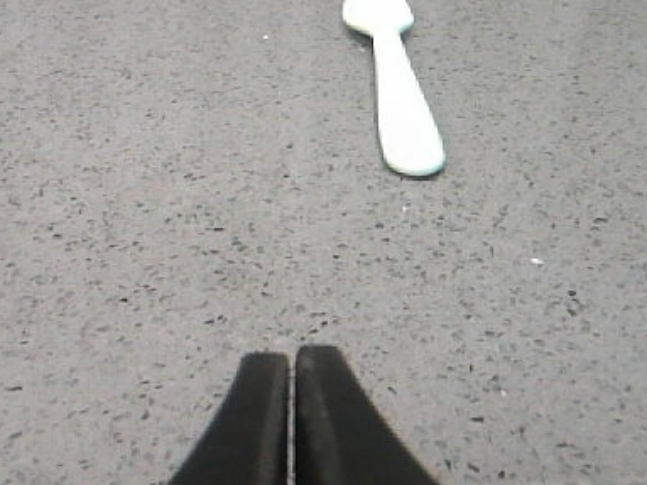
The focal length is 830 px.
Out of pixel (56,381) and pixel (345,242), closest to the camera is pixel (56,381).
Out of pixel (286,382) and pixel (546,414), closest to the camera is pixel (286,382).
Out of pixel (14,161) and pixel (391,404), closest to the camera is pixel (391,404).
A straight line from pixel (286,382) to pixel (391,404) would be eleven centimetres long.
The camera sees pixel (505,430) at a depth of twenty-one centimetres.
